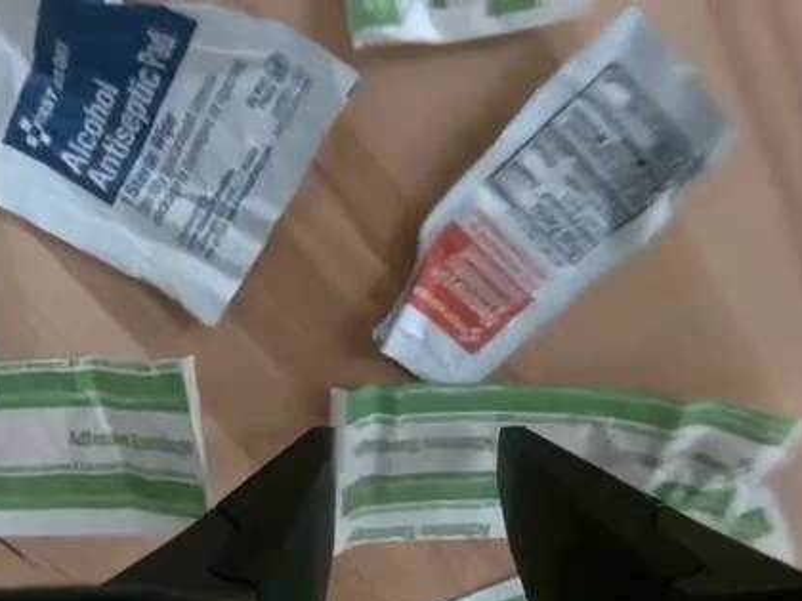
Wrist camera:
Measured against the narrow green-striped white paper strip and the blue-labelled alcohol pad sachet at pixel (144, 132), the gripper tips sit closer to the narrow green-striped white paper strip.
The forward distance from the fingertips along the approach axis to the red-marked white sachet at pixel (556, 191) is 0.6 centimeters.
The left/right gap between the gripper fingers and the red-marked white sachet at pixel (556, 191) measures 2.0 centimeters to the right.
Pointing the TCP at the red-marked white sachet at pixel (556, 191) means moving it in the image up.
